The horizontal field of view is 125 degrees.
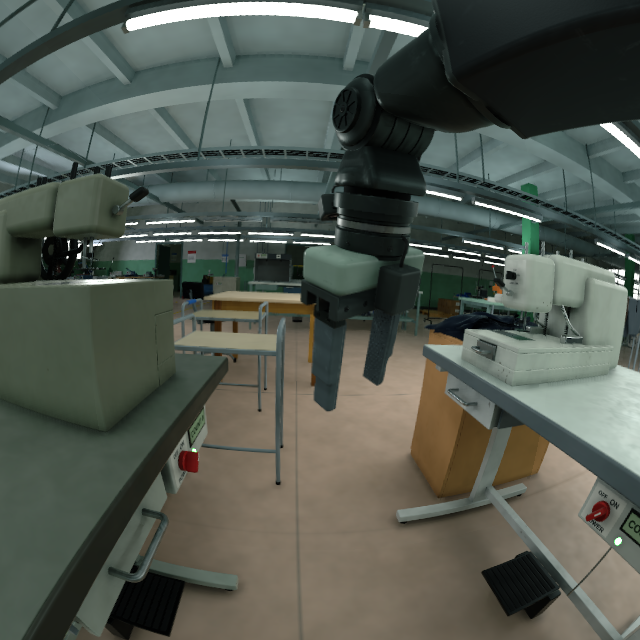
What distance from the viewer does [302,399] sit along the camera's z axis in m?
2.32

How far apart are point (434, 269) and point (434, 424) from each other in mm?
10784

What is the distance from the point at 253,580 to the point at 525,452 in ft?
4.58

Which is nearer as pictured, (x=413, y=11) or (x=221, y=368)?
(x=221, y=368)

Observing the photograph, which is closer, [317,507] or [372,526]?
[372,526]

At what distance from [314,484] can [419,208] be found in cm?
707.4

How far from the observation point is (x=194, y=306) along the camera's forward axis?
275.8 centimetres

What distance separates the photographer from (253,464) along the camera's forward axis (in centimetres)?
140.6

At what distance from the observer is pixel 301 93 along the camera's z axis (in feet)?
9.74

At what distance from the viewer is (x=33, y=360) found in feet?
0.88

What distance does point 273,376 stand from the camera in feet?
9.26

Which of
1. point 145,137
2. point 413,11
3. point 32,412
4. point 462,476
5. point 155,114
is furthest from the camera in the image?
point 145,137

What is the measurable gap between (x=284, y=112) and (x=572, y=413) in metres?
5.47

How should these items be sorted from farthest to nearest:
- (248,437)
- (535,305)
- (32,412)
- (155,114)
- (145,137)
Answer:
(145,137), (155,114), (248,437), (535,305), (32,412)

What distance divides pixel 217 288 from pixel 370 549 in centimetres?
808.6

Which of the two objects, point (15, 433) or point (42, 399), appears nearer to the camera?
point (15, 433)

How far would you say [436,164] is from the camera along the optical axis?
586.5 cm

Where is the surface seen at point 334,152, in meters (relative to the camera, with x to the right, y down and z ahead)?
(0.194, -2.243, 3.490)

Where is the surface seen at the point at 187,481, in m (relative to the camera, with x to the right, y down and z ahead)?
(-0.645, 0.786, 1.178)

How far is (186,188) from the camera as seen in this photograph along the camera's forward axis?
6227mm

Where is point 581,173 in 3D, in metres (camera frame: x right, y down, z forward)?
(4.764, -2.669, 3.343)

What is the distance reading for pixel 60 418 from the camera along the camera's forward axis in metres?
0.28

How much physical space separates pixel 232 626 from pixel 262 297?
2360 mm
